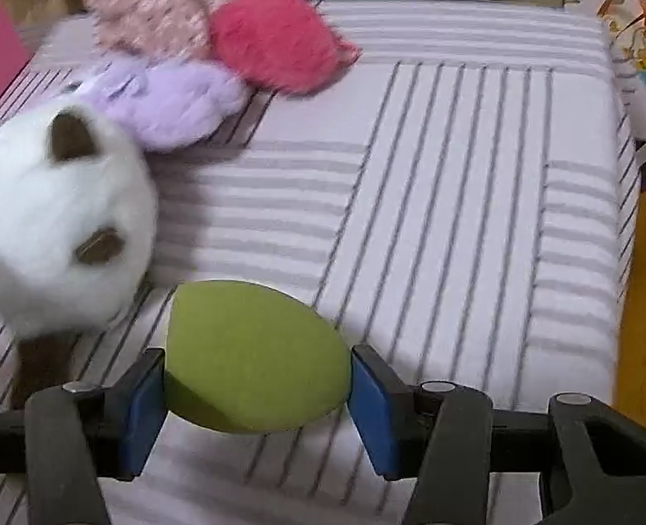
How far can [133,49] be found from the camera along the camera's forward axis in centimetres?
27.2

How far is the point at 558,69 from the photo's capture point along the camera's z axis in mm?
247

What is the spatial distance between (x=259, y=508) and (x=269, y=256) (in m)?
0.09

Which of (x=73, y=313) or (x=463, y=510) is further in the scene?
(x=73, y=313)

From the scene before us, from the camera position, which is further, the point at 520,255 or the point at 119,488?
the point at 520,255

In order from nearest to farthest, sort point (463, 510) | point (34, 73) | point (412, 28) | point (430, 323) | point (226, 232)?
point (463, 510), point (430, 323), point (226, 232), point (412, 28), point (34, 73)

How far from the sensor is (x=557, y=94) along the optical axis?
0.776 feet

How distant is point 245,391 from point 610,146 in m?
0.17

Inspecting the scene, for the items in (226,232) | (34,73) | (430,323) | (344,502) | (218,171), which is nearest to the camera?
(344,502)

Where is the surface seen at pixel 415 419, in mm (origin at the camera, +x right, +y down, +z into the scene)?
(18, 29, 113)

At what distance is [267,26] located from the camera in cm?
25.2

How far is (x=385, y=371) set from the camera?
0.441ft

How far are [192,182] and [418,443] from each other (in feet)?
0.56

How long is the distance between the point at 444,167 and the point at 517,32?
0.09m

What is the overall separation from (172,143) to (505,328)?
0.464 feet

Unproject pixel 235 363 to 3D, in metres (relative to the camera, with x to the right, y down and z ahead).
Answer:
(-0.020, 0.024, 0.144)

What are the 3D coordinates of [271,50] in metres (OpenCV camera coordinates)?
(-0.021, -0.090, 0.252)

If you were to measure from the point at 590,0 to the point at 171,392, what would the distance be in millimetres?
1060

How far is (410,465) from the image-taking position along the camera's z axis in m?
0.11

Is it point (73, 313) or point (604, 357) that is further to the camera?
point (73, 313)

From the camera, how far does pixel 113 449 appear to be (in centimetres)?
10.6

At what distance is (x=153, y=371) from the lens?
135 millimetres

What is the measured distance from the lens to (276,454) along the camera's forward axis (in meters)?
0.17
